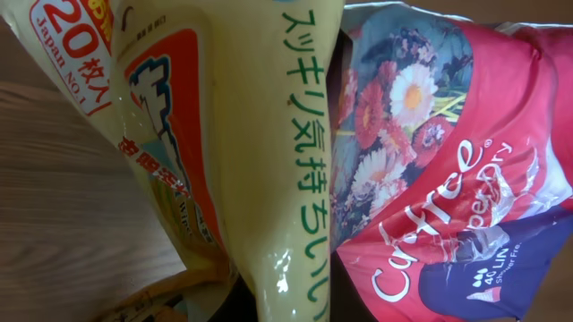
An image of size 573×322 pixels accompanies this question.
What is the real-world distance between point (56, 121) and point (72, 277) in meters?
0.17

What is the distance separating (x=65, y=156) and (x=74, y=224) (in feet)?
0.25

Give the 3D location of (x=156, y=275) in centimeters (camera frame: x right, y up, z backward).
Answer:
(-15.4, -13.3, -34.0)

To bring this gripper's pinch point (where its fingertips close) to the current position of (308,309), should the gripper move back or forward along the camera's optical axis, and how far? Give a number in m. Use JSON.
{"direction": "back", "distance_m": 0.036}

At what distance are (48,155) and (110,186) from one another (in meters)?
0.06

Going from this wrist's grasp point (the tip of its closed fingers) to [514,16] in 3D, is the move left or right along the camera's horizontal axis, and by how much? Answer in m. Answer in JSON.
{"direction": "right", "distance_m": 0.273}

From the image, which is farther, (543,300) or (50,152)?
(543,300)

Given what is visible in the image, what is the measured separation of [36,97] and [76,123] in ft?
0.12

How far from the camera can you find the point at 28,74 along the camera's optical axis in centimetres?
24.6

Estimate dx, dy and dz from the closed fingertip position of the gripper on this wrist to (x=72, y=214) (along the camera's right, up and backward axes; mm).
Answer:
(-218, -19, -198)

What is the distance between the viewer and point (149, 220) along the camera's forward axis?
31.6cm

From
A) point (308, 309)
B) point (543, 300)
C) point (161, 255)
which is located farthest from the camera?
point (543, 300)

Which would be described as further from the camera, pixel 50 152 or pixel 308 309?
pixel 50 152

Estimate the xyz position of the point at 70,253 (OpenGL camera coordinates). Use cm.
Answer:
(-23.1, -9.7, -30.6)

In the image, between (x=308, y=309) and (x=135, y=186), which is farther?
(x=135, y=186)

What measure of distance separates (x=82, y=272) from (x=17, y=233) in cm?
7.3

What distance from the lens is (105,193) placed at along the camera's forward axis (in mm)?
294

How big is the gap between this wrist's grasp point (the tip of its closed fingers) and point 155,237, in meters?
0.28

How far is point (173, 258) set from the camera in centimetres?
33.8

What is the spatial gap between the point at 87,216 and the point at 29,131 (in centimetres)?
9.7

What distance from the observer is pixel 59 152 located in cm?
27.1

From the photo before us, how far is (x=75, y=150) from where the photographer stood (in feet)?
0.90

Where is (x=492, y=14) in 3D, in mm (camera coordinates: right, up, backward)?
(240, 172, -336)

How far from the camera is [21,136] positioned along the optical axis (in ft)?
0.85

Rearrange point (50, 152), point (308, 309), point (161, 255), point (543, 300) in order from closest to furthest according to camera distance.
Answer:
point (308, 309), point (50, 152), point (161, 255), point (543, 300)

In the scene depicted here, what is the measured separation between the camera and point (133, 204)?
30.6 cm

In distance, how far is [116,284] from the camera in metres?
0.33
